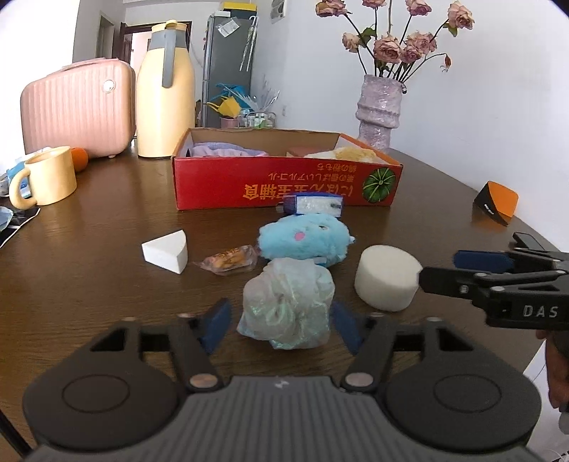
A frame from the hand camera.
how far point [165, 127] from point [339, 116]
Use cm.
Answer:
Approx. 106.3 cm
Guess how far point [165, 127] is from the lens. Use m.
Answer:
Approx. 0.490 m
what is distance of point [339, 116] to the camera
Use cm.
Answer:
Approx. 129.8 cm
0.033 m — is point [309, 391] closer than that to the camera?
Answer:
No
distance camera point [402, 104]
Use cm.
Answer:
Approx. 84.4 cm
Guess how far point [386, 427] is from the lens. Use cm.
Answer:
Approx. 4.1 cm
